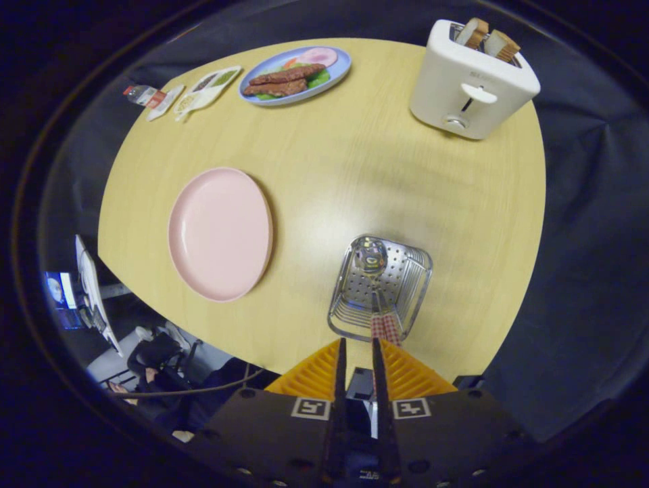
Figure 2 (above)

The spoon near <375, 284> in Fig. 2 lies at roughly 0.267 m from the camera.
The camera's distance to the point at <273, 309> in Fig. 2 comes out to 0.310 m.
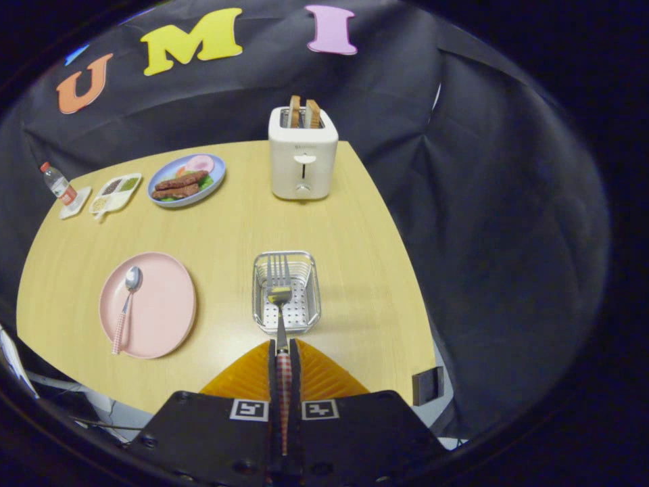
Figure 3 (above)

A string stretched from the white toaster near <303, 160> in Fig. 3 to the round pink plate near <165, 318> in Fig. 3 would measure 0.376 m.
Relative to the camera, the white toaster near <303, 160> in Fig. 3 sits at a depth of 0.343 m.
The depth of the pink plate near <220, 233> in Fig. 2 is 0.315 m.
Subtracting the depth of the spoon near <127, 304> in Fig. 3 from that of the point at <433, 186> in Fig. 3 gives 0.552 m.
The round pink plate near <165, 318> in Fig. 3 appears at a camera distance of 0.257 m.
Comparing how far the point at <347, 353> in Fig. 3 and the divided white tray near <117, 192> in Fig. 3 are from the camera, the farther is the divided white tray near <117, 192> in Fig. 3.
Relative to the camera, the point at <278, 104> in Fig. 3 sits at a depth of 0.580 m.
